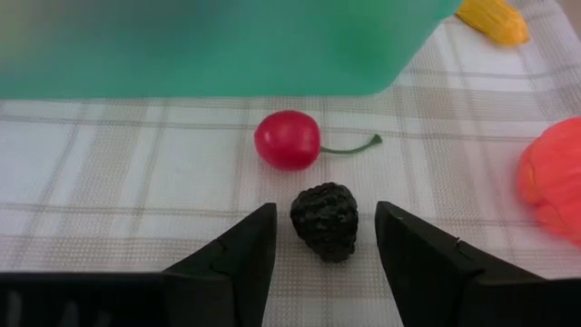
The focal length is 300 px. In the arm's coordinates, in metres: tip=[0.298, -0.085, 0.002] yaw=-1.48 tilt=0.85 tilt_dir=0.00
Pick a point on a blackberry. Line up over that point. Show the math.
Blackberry: at (324, 221)
Spot straight below the gripper: (320, 217)
Offset right in the picture ≈ 0.000 m
Offset up in the picture ≈ -0.005 m
Picture right, in the arm's axes = (cos(yaw), sin(yaw)) = (cos(-1.48), sin(-1.48)) = (0.091, -0.996)
Picture up, in the arm's axes = (-sin(yaw), cos(yaw)) = (0.996, 0.091)
Move = offset right × picture right + offset up × picture up = 0.000 × (0.091, -0.996) + (-0.005) × (0.996, 0.091) = (-0.005, 0.000) m
Goal = tip + move = (0.298, -0.085) + (-0.005, 0.000) = (0.293, -0.085) m
Distance to move = √((-0.005)² + 0.000²) = 0.005 m
Lined up before moving (within 0.02 m)? 0.005 < 0.02, so yes
